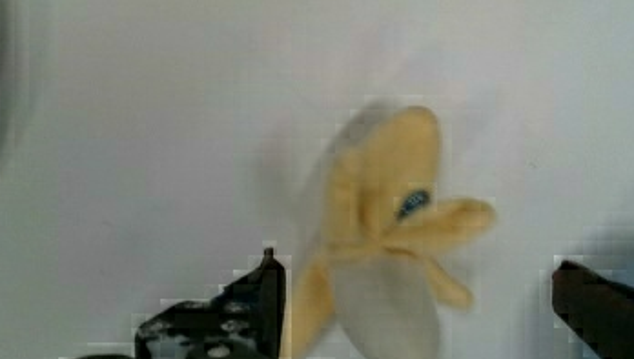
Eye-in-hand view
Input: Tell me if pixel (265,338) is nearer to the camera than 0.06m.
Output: no
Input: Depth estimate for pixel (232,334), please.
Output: approximately 0.114m
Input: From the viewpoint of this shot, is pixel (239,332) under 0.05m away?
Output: no
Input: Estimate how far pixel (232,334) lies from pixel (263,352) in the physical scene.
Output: approximately 0.007m
